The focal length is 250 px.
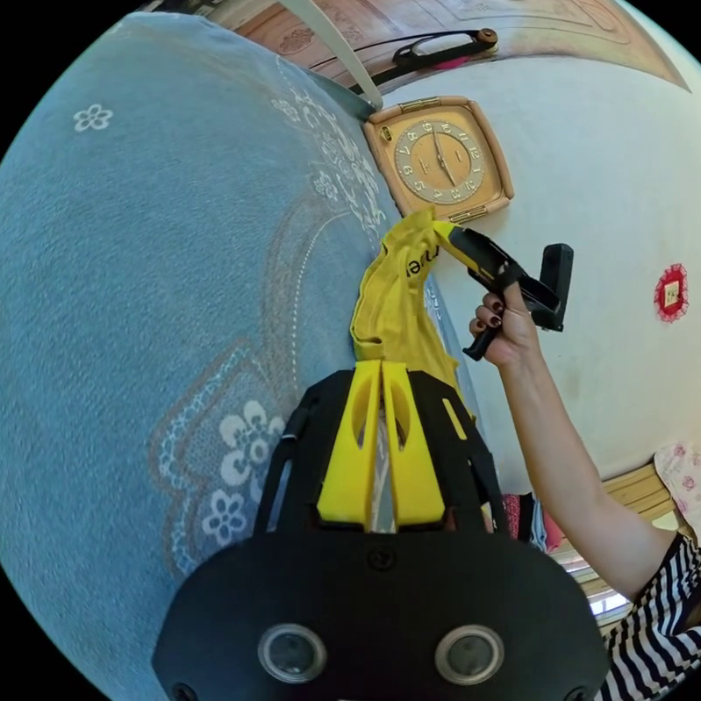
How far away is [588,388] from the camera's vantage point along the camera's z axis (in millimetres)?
1071

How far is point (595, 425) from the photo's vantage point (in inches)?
44.64

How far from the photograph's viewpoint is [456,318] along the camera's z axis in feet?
3.952

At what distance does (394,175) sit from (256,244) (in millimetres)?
840

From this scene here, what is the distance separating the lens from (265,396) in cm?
14.6

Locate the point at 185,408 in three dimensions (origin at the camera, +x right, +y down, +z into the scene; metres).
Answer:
(-0.079, 0.025, 0.102)

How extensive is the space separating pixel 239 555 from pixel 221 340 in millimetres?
112

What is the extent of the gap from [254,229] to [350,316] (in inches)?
5.46

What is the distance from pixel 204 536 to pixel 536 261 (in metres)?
1.329

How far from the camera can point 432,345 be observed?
564 millimetres

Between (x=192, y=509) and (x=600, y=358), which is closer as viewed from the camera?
(x=192, y=509)

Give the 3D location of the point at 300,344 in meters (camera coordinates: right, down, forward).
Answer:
(-0.039, -0.005, 0.190)

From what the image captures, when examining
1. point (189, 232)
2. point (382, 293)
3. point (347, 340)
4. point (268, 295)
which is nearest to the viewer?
point (189, 232)

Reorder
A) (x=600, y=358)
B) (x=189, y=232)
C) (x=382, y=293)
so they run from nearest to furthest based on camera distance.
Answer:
(x=189, y=232)
(x=382, y=293)
(x=600, y=358)

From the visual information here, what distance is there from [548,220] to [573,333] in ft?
2.054

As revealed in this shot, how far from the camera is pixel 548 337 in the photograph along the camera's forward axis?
1044 millimetres

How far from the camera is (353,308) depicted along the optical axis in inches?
11.48

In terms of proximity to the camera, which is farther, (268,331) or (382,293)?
(382,293)

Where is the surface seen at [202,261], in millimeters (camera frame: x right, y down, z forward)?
(-90, -54, 131)

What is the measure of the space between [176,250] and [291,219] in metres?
0.136

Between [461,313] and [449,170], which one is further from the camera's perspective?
[461,313]

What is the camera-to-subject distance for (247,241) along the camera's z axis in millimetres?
168

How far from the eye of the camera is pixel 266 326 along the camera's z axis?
16.4 centimetres
